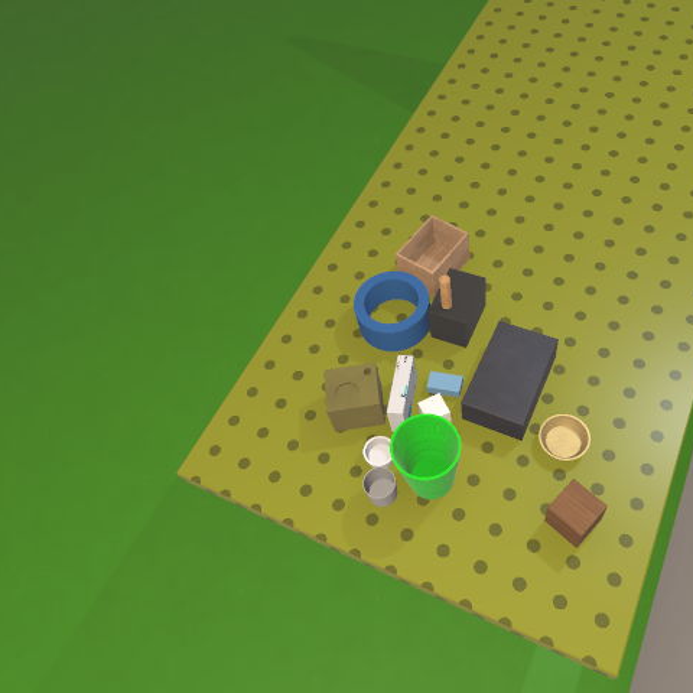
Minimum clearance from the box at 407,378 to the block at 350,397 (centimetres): 1
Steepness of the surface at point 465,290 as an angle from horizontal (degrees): 0
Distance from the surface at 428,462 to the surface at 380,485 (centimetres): 7
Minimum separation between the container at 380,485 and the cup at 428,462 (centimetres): 1
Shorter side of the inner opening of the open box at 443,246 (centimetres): 6
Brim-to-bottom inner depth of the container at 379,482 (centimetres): 3
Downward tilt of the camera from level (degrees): 56
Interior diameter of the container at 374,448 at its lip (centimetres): 3
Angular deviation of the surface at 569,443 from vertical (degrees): 90
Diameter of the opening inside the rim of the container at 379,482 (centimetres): 4
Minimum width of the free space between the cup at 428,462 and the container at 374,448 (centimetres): 2
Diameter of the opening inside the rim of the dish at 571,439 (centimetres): 6
